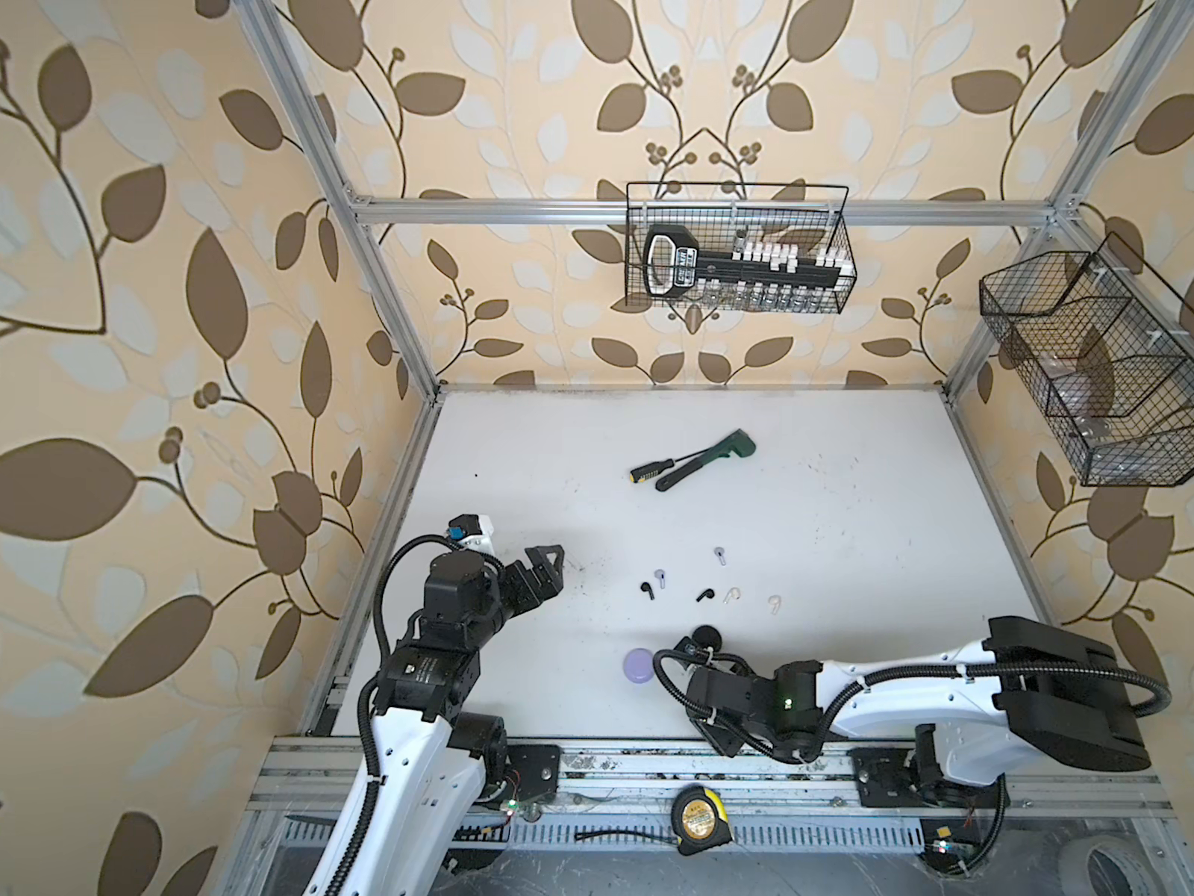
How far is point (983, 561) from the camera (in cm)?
96.0
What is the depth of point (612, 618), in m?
0.901
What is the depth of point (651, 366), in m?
1.225
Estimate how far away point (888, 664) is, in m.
0.527
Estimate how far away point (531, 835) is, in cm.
71.3
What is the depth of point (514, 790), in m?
0.733
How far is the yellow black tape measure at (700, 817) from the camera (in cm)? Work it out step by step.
True size ≈ 7.4 cm
Edge pixels: (671, 824), (728, 810)
Size in the image = √((728 - 671)² + (824 - 810)²) = 59 px
Focal length ≈ 550 px
Depth = focal length · true size / size in the image = 550 · 7.4 / 59 = 69.0 cm
